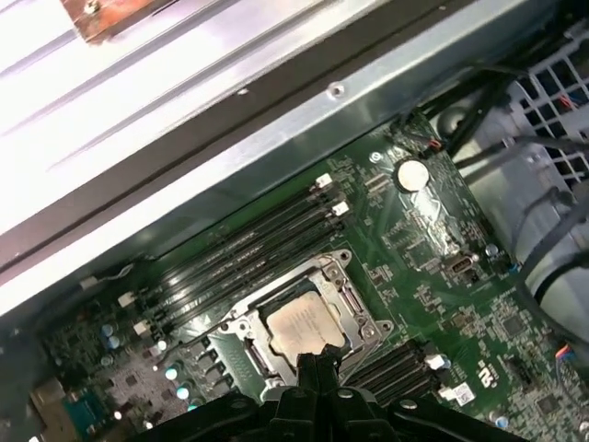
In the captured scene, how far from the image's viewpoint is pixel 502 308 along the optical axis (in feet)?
0.815

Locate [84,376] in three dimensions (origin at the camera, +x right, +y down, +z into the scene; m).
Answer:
(-0.144, 0.103, 0.248)

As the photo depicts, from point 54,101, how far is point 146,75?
2.78 inches

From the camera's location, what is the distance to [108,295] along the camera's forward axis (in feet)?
0.823

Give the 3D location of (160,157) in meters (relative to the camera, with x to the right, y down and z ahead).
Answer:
(-0.035, -0.018, 0.097)

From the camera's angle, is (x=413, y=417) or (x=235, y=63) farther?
(x=235, y=63)

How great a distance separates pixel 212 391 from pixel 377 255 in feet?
0.482

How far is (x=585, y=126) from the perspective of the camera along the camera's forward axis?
0.704 ft

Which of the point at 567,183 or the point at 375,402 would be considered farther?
the point at 567,183

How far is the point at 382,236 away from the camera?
24.9 centimetres

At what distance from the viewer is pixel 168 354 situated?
25.0cm

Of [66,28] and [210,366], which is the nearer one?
[210,366]

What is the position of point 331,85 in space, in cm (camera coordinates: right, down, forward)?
(1.0, -3.8, 9.7)

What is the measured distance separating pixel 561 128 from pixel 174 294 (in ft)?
0.907

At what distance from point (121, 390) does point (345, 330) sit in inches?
6.31

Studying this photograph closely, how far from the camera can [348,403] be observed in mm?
103

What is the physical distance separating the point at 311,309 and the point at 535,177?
188 mm

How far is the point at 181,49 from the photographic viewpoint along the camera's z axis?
0.268 meters

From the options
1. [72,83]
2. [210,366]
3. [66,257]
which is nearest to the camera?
[66,257]

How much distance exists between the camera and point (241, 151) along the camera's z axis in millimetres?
98

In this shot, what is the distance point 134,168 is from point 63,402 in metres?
0.223

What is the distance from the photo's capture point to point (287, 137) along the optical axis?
9.7cm

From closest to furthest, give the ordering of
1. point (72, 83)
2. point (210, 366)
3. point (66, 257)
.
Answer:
point (66, 257), point (210, 366), point (72, 83)
